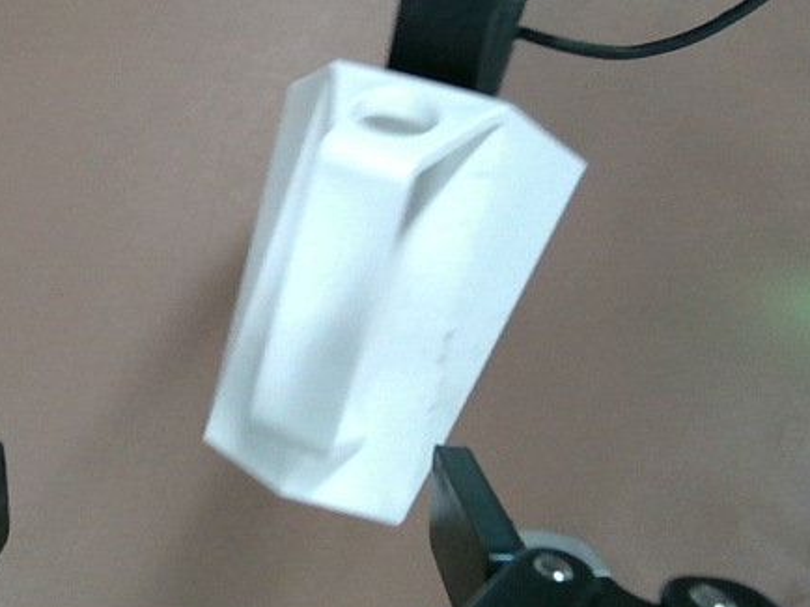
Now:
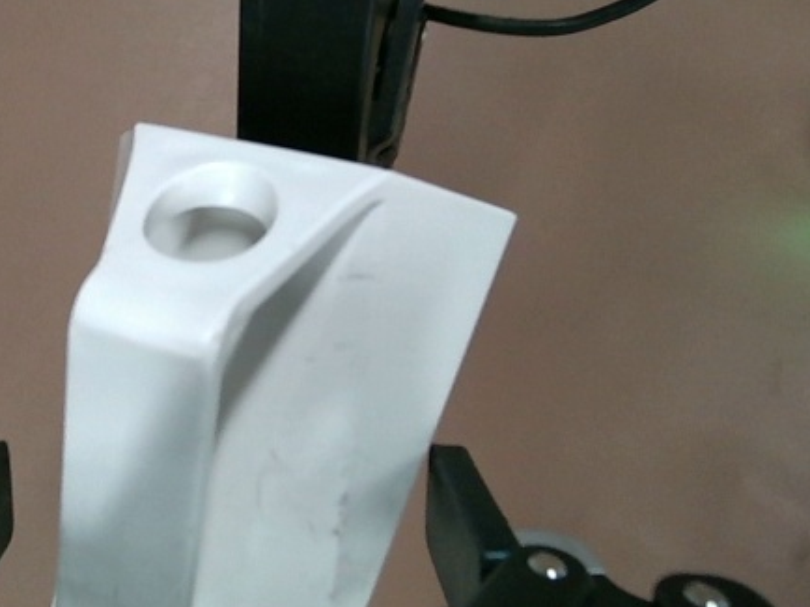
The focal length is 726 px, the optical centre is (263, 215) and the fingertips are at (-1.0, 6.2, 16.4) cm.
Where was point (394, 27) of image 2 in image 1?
[501, 28]
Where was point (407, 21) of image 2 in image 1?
[509, 27]
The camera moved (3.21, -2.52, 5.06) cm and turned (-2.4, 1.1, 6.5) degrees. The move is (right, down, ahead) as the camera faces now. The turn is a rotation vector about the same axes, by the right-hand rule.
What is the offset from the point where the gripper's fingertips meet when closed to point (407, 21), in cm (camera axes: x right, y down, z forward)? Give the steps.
In image 1: (509, 27)
Lens distortion: small
Corrected for the turn = (509, 27) rotated by (2.4, -1.1, -6.5) degrees = (472, -31)
Disparity in x = 472 - 407 = 65 px
Pixels from centre = 472 - 263 = 209 px
Depth = (focal length * move right - pixels from centre * move ahead) / disparity = (726 * 3.21 - 209 * 5.06) / 65 = (2330.46 - 1057.54) / 65 = 1272.92 / 65 = 19.6 cm
Right of the camera = (x - centre x) * depth / focal length = (407 - 263) * 19.6 / 726 = 3.9 cm
Down from the camera = (y - centre y) * depth / focal length = (21 - 215) * 19.6 / 726 = -5.2 cm
From the fingertips = (right, down, depth) - fingertips = (3.9, -5.2, 19.6) - (-1.0, 6.2, 16.4) = (4.9, -11.4, 3.2) cm
Between the fingers? no
